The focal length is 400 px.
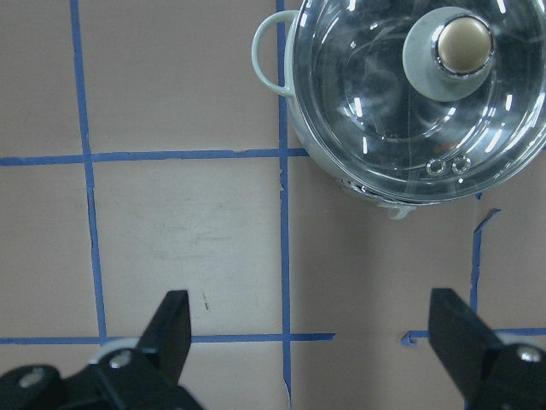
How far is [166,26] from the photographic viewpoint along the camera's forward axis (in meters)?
0.462

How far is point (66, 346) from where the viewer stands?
1.688ft

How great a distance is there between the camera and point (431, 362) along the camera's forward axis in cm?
51.4

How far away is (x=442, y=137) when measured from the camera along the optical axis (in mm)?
396

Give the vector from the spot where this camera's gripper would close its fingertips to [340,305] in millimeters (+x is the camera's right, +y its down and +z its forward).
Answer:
(65, 90, 345)

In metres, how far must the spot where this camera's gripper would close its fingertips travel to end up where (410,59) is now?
0.220

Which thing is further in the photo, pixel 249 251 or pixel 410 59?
pixel 249 251

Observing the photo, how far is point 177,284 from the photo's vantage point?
50.3 cm

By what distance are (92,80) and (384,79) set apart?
1.096ft

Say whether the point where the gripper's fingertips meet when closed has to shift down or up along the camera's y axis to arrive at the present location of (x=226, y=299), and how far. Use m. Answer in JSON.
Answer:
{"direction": "down", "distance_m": 0.082}

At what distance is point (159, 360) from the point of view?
110 millimetres

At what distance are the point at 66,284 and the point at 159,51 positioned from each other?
0.310 metres

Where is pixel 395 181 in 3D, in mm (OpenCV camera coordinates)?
(102, -20, 354)

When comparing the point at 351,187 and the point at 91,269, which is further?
the point at 91,269

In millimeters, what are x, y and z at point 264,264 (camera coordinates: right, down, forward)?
(-19, 76, 498)

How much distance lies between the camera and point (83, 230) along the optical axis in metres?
0.494

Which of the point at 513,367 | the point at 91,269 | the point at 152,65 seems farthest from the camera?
the point at 91,269

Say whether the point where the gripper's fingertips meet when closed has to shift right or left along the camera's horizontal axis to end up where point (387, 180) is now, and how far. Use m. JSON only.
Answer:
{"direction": "right", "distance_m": 0.084}

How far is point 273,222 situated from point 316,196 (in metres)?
0.061

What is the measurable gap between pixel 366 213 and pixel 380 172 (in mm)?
141

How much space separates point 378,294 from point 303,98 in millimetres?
277

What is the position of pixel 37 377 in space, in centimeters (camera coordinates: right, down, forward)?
(-5.7, 4.1, 9.2)

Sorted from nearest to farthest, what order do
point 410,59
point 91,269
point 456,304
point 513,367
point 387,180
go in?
point 513,367 < point 456,304 < point 410,59 < point 387,180 < point 91,269

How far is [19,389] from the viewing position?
0.089 metres

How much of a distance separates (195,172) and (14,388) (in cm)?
40.5

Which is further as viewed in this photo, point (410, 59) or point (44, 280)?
point (44, 280)

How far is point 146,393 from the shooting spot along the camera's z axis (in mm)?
85
